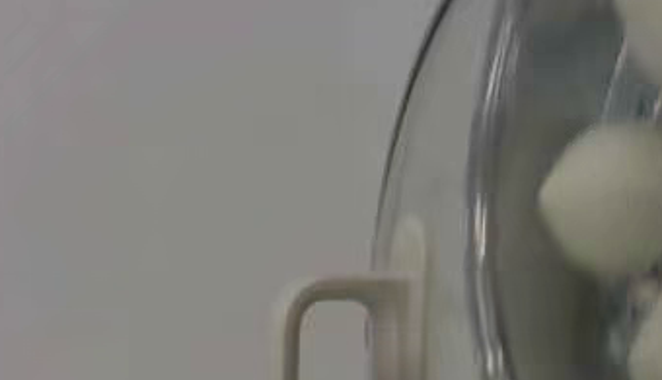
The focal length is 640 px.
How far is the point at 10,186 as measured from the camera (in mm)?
539

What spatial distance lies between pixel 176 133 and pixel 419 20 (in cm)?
23.6

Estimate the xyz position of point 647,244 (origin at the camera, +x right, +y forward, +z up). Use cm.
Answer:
(13.0, 28.1, -2.4)

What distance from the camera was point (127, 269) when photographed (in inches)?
21.61

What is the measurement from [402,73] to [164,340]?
31.2cm

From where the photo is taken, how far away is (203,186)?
1.859 ft

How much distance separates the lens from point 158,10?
0.568 m

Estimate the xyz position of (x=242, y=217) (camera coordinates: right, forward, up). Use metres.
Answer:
(-0.080, 0.564, -0.024)

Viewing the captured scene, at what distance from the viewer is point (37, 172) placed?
21.60 inches

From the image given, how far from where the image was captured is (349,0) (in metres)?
0.585

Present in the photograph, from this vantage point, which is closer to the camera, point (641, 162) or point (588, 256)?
point (641, 162)

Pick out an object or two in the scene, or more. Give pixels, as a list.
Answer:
- lid (458, 266)

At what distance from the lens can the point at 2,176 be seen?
1.766 feet

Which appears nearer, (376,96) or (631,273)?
(631,273)

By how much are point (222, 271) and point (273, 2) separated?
9.42 inches

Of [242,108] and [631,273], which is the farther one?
[242,108]

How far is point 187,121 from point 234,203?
0.085 m

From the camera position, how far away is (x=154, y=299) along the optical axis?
546 millimetres
